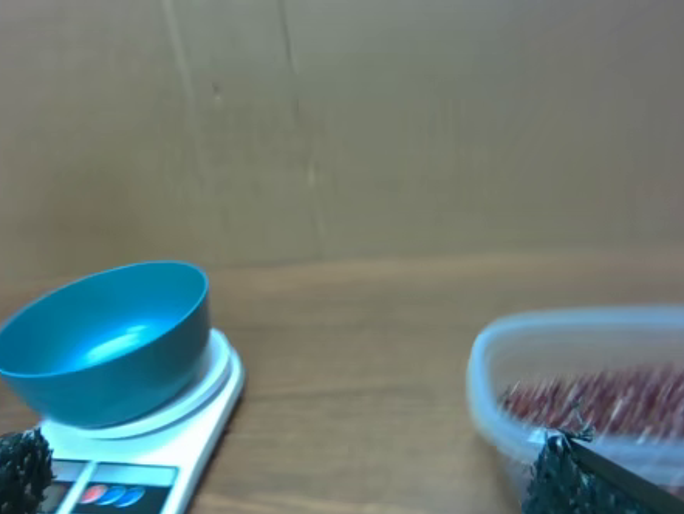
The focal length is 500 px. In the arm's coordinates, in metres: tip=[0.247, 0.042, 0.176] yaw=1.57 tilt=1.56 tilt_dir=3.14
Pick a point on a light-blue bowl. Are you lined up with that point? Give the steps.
Light-blue bowl: at (115, 364)
Where the gripper would land if lowered straight down: below the image
Error right in the image ≈ -0.131 m
Error up in the image ≈ 0.191 m
Image right, in the arm's axes = (cos(yaw), sin(yaw)) = (cos(1.57), sin(1.57)) = (0.001, 1.000)
Image up, in the arm's axes = (-sin(yaw), cos(yaw)) = (-1.000, 0.001)
Move = error right * image right + error up * image up = -0.131 * (0.001, 1.000) + 0.191 * (-1.000, 0.001) = (-0.191, -0.131) m
Goal = tip + move = (0.247, 0.042) + (-0.191, -0.131) = (0.056, -0.089) m
Length of the move = sqrt((-0.191)^2 + (-0.131)^2) = 0.232 m
Lined up (within 0.02 m)? 0.232 >= 0.02, so no
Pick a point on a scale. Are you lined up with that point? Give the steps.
Scale: at (129, 466)
Where the gripper would land if lowered straight down: below the image
Error right in the image ≈ -0.144 m
Error up in the image ≈ 0.182 m
Image right, in the arm's axes = (cos(yaw), sin(yaw)) = (cos(1.57), sin(1.57)) = (0.001, 1.000)
Image up, in the arm's axes = (-sin(yaw), cos(yaw)) = (-1.000, 0.001)
Move = error right * image right + error up * image up = -0.144 * (0.001, 1.000) + 0.182 * (-1.000, 0.001) = (-0.182, -0.144) m
Goal = tip + move = (0.247, 0.042) + (-0.182, -0.144) = (0.065, -0.102) m
Length of the move = sqrt((-0.182)^2 + (-0.144)^2) = 0.232 m
Lined up (within 0.02 m)? 0.232 >= 0.02, so no
